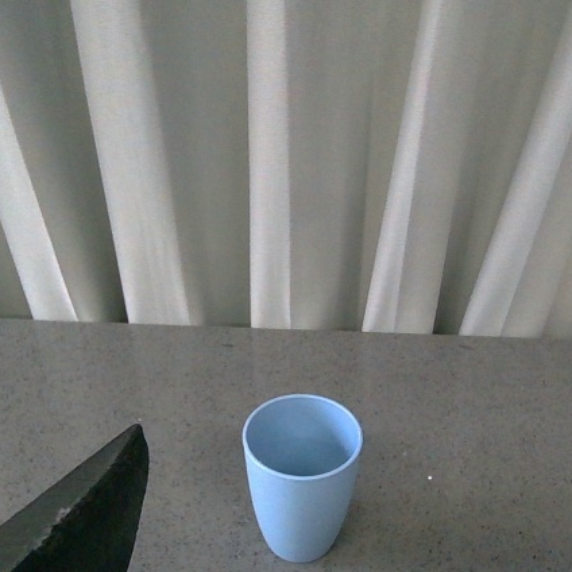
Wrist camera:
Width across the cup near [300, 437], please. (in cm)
6.8 cm
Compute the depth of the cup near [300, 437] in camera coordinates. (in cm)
40.4 cm
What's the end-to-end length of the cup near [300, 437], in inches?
4.7 in
